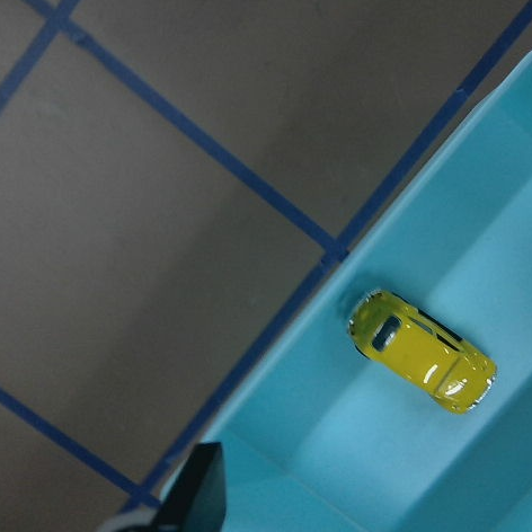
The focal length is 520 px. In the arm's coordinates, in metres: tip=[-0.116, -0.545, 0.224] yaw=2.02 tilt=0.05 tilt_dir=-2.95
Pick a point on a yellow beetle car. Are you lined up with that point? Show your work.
Yellow beetle car: pixel (398, 335)
Where the gripper would land: (357, 327)
Offset right in the picture ≈ 0.027 m
Offset up in the picture ≈ -0.004 m
Picture right, in the arm's axes = (cos(yaw), sin(yaw)) = (cos(2.02), sin(2.02)) = (-0.434, 0.901)
Picture up, in the arm's axes = (-sin(yaw), cos(yaw)) = (-0.901, -0.434)
Move = offset right × picture right + offset up × picture up = 0.027 × (-0.434, 0.901) + (-0.004) × (-0.901, -0.434) = (-0.008, 0.026) m
Target = tip + move = (-0.116, -0.545) + (-0.008, 0.026) = (-0.124, -0.519) m
Length of the move = √((-0.008)² + 0.026²) = 0.027 m
Lined up (within 0.02 m)? 0.027 ≥ 0.02, so no
